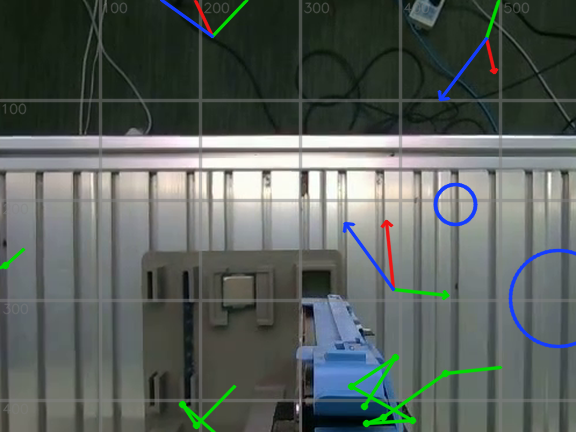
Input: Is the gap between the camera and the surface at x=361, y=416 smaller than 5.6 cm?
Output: no
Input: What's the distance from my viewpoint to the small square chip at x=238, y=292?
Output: about 46.9 cm
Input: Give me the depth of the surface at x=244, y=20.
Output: about 136.9 cm
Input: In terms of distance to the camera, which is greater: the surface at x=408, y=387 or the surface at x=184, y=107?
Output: the surface at x=184, y=107
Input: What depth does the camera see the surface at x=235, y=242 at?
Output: about 48.9 cm
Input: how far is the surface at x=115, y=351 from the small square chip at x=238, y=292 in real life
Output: about 15.0 cm
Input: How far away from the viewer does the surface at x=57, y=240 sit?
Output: about 49.5 cm
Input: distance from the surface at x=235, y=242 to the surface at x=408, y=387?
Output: about 24.0 cm
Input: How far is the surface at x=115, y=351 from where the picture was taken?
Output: about 48.7 cm
